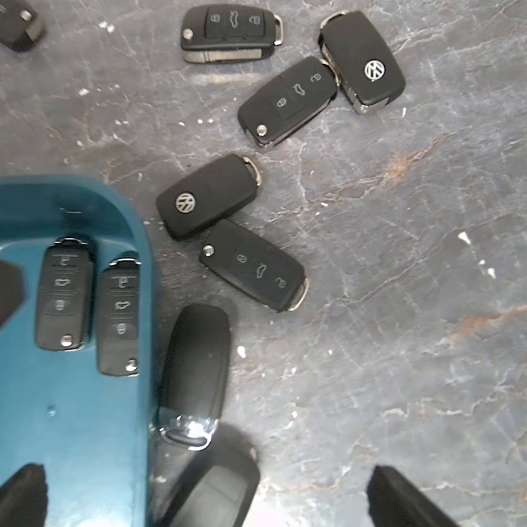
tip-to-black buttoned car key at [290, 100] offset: Right 1.9 inches; up 3.1 inches; forward 7.6 inches
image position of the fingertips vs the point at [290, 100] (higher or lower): Lower
